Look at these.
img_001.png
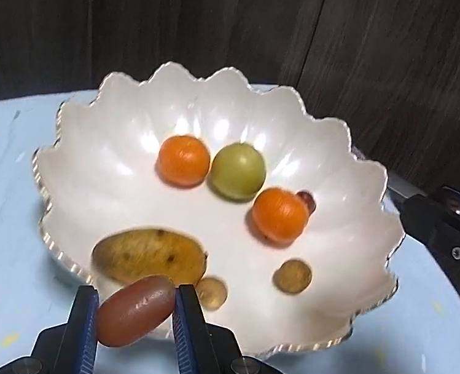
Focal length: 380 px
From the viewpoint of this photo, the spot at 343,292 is 26.7 centimeters away.
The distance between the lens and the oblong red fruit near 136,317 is 10.8 centimeters.
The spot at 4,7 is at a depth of 42.1 centimeters.
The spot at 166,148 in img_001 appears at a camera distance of 31.4 centimeters.
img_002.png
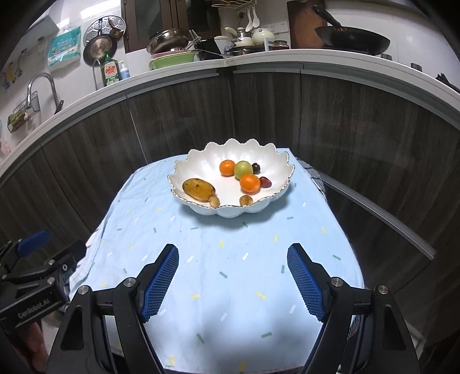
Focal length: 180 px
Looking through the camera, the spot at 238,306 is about 22.0 centimeters away.
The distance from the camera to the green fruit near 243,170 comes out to 42.1 centimeters.
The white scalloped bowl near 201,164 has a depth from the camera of 48.1 centimeters.
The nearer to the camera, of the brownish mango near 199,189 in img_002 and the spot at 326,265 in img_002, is the spot at 326,265 in img_002.
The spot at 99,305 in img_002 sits 5.4 centimeters from the camera.
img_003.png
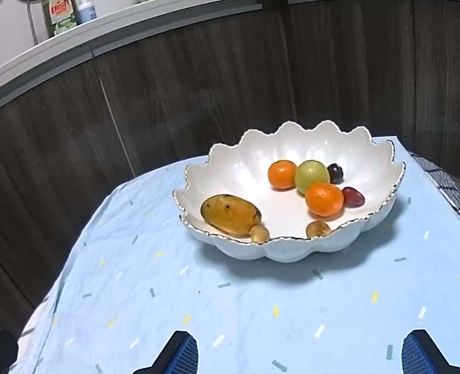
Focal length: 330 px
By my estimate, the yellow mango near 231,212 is 38.6 centimeters from the camera.
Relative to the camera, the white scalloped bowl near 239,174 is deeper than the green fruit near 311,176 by 8.4 centimeters.
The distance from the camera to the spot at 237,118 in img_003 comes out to 81.0 centimeters.
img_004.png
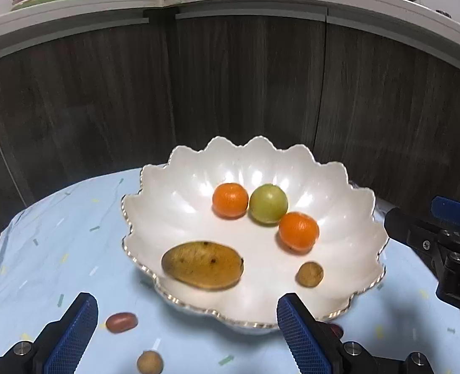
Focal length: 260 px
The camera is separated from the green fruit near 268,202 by 30.1 centimeters.
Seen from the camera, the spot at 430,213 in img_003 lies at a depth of 35.3 centimeters.
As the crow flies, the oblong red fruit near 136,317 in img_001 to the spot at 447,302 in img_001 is 33.6 centimeters.
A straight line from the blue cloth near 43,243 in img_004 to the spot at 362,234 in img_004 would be 39.8 centimeters long.
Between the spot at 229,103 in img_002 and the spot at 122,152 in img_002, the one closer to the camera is the spot at 122,152 in img_002.
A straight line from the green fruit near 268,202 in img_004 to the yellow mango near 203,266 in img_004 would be 12.3 centimeters long.
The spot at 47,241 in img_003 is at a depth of 68.9 centimeters.
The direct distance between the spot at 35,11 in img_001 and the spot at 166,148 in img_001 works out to 37.2 centimeters.
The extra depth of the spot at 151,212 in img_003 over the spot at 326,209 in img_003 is 14.9 centimeters.
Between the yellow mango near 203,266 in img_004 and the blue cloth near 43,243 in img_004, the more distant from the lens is the blue cloth.
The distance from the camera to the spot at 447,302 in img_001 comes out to 32.0 centimeters.
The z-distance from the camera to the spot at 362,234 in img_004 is 26.4 centimeters.
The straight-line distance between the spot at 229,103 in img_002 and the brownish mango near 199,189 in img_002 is 56.3 centimeters.
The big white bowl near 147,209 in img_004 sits 27.6 centimeters from the camera.
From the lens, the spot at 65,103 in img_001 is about 26.9 centimeters away.
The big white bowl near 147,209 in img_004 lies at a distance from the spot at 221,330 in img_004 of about 15.1 centimeters.
